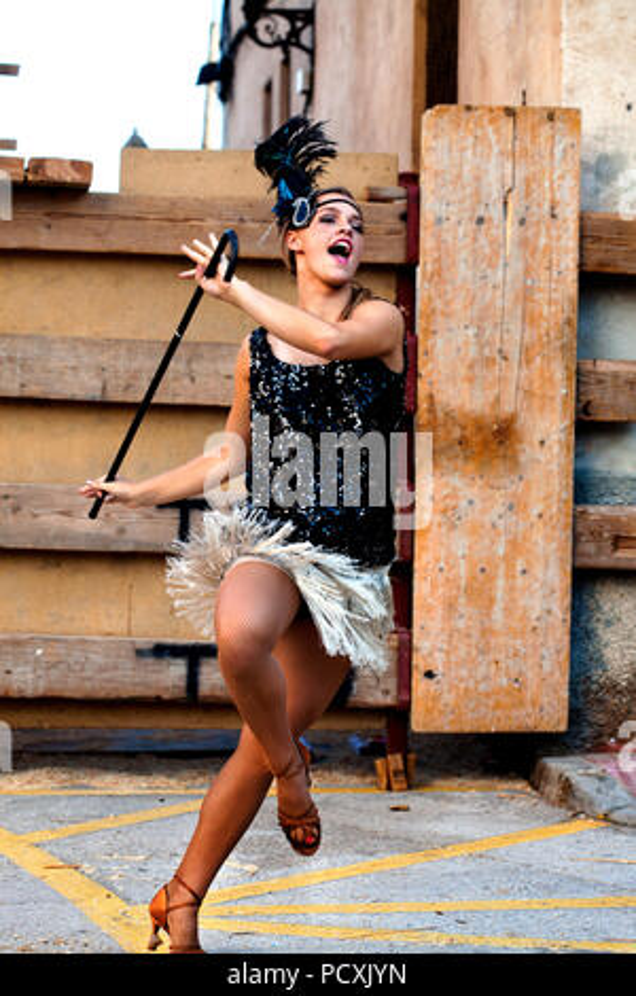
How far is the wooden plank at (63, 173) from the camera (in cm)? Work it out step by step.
Edges: (25, 171), (93, 176)
Actual size ~ 28.3 cm
Size in the image = sqrt((93 - 25)**2 + (176 - 171)**2) = 68 px
Focal length ~ 2950 px
Depth = focal length * actual size / size in the image = 2950 * 28.3 / 68 = 1227.7 cm
